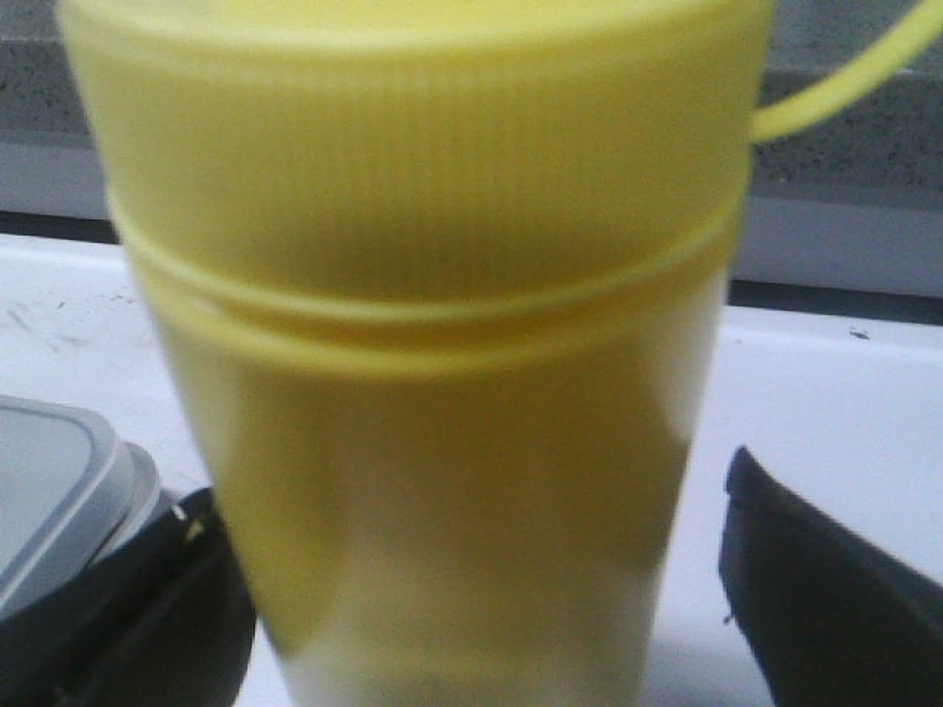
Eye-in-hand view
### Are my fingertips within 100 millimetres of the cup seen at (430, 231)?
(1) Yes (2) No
(1)

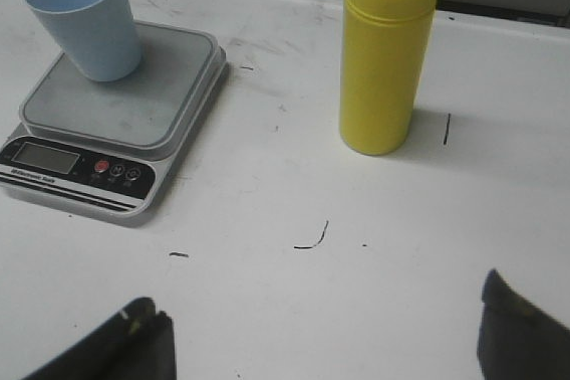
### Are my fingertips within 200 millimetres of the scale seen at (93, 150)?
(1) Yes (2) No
(2)

